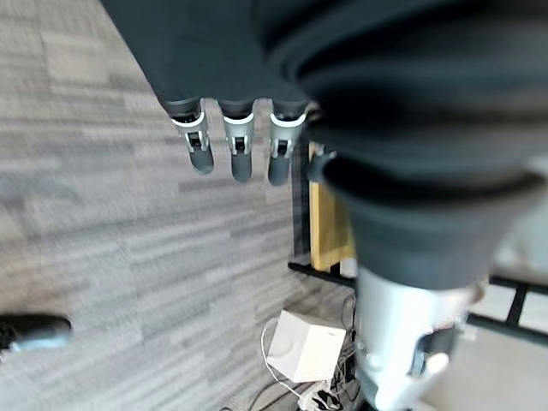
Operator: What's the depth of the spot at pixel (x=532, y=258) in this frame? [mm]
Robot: 717 mm.
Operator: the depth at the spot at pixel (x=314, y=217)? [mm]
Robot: 964 mm.
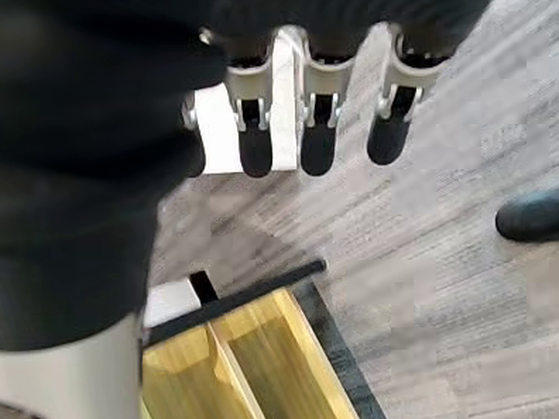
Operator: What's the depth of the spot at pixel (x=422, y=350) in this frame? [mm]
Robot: 713 mm.
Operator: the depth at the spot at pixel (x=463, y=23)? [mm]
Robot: 94 mm.
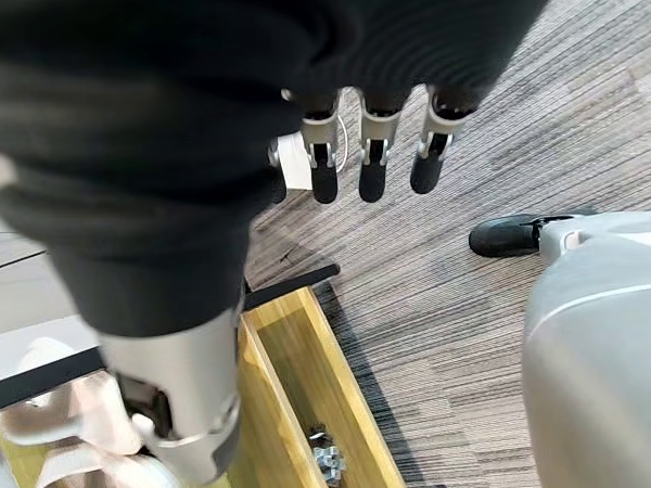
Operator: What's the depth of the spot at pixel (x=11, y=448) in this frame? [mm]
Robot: 388 mm.
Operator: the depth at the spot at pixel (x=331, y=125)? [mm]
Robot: 132 mm.
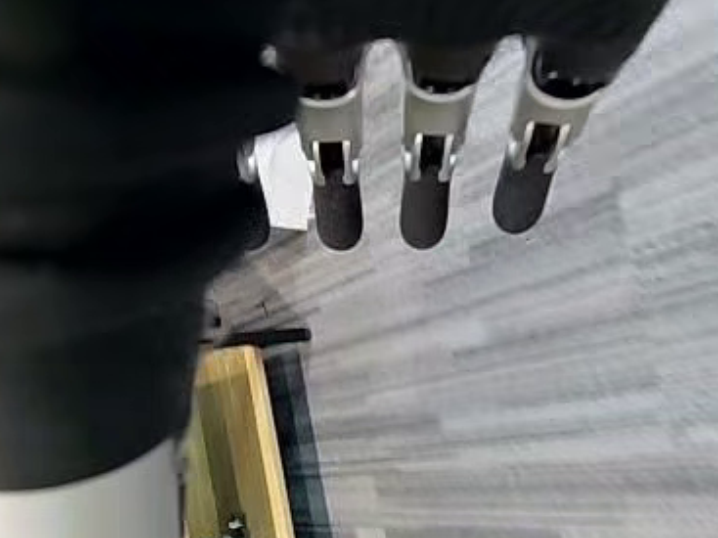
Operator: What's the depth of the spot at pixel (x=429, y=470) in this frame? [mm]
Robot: 863 mm.
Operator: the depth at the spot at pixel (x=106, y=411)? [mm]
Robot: 58 mm.
